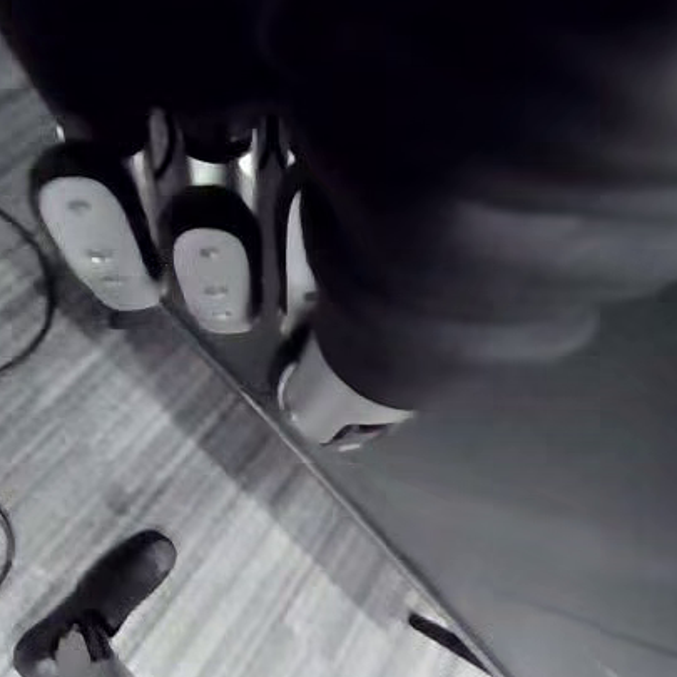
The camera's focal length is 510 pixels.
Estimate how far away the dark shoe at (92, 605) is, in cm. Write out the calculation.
Actual span ≈ 6.5 cm
Endpoints: (75, 587), (116, 629)
Span in pixels = sqrt((116 - 75)^2 + (629 - 587)^2) = 59 px
Distance = focal length * actual span / span in pixels = 510 * 6.5 / 59 = 56.2 cm
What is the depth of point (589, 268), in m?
0.061
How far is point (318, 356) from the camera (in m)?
0.085
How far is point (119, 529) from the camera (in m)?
0.599
